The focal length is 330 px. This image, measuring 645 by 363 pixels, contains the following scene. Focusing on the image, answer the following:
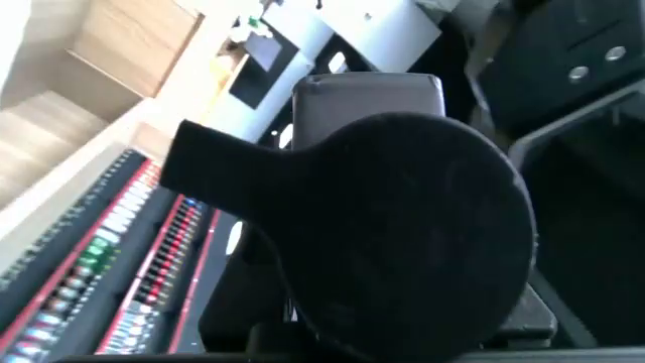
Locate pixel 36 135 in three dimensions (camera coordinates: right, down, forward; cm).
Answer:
(-72.7, -11.5, 83.0)

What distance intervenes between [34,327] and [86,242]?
632 millimetres

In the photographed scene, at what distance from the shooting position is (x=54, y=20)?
76.5cm

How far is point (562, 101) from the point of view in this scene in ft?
0.674

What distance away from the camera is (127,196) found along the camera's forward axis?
2850mm

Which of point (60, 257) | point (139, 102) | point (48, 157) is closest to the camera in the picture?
point (48, 157)

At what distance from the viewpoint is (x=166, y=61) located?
985mm

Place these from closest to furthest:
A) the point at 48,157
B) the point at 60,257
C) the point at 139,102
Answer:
the point at 48,157
the point at 139,102
the point at 60,257

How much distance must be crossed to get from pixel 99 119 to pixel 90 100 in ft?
0.200

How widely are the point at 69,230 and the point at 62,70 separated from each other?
6.453ft

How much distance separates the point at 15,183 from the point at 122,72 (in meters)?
0.436

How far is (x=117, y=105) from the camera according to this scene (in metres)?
1.014

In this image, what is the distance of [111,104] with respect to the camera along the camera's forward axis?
3.314 ft

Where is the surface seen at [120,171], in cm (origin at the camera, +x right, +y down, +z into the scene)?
(-188.6, -8.4, 306.0)

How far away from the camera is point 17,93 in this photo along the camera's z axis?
81.5 centimetres

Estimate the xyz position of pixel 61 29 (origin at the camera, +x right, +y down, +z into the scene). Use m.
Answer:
(-0.651, -0.378, 0.815)

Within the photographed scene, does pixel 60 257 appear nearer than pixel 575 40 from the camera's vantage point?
No

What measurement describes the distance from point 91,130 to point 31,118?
138 millimetres

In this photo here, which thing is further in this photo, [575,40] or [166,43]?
[166,43]

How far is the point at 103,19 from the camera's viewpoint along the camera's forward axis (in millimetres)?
915

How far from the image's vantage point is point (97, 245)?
2.372m

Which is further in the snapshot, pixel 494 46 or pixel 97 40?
pixel 97 40

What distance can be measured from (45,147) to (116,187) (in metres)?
2.401
